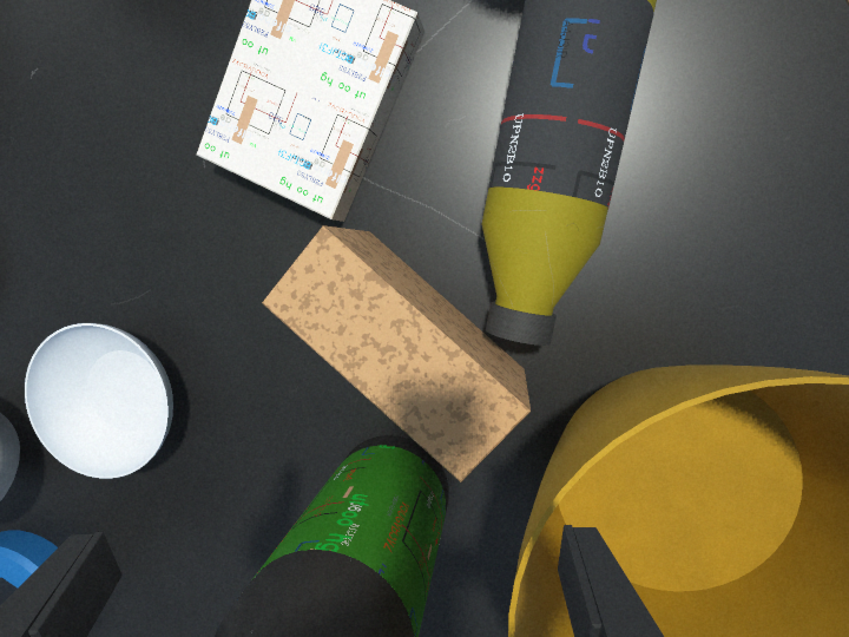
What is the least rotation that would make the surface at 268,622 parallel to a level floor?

64°

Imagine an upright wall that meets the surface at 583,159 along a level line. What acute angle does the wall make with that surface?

70°

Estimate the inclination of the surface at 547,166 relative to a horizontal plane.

8°

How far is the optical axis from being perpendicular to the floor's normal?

79°

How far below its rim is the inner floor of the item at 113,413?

22 mm

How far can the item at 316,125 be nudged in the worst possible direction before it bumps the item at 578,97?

46 mm

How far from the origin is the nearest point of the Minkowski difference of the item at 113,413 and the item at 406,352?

90 mm

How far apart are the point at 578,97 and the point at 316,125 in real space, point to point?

119 mm

